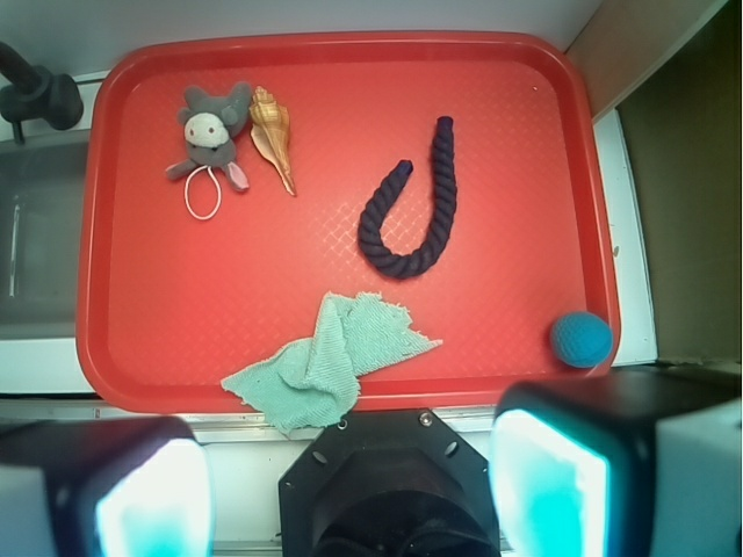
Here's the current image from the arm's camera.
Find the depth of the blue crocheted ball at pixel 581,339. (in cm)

26.7

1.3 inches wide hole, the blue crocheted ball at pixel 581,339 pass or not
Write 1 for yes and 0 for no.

0

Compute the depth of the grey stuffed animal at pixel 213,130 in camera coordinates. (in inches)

10.7

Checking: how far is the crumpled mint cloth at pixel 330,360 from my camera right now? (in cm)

26.9

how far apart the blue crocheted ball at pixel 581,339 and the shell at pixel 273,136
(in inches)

10.6

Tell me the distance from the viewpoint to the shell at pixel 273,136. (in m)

0.283

